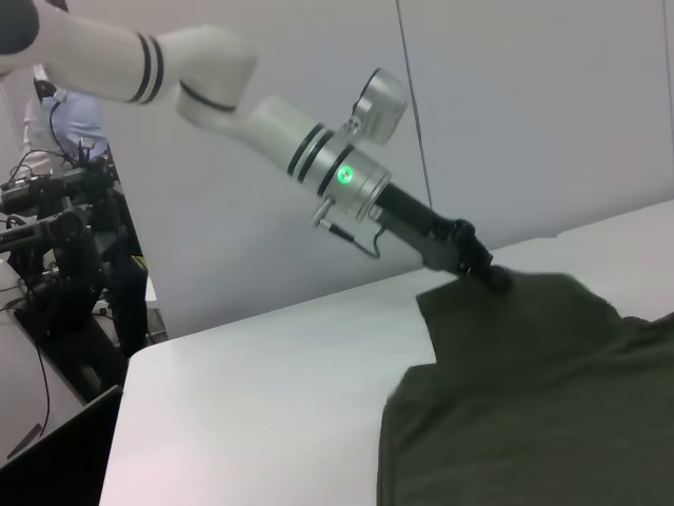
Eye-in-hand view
the surface at [592, 438] vs the surface at [90, 236] closest:
surface at [592, 438]
direct distance the surface at [592, 438]–the surface at [162, 138] (millimetres):
594
the surface at [93, 258] depth value (millimetres):
1663
distance camera to the surface at [359, 443] (millimetres):
504
the surface at [162, 138] distance from lens (millimetres):
793
the surface at [74, 246] vs the surface at [570, 481] closest:
surface at [570, 481]
the surface at [74, 246] / the surface at [93, 258] distance (millimetres):
59
